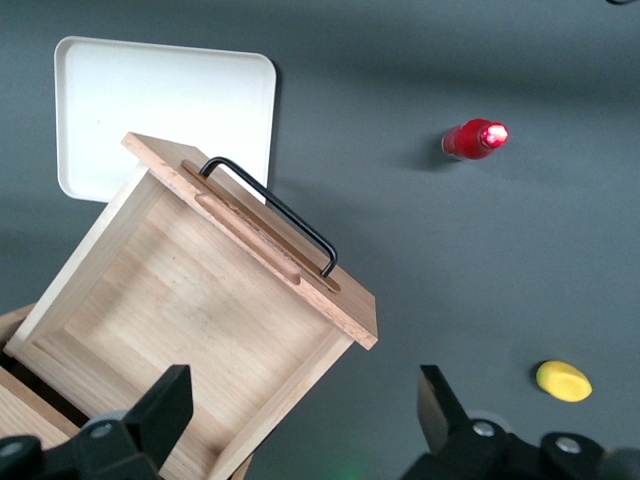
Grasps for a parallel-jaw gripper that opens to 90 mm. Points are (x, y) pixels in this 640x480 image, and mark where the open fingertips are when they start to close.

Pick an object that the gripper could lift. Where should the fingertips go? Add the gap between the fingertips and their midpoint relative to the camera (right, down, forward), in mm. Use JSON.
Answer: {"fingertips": [[478, 113], [487, 161]], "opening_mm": 56, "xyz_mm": [185, -120, 451]}

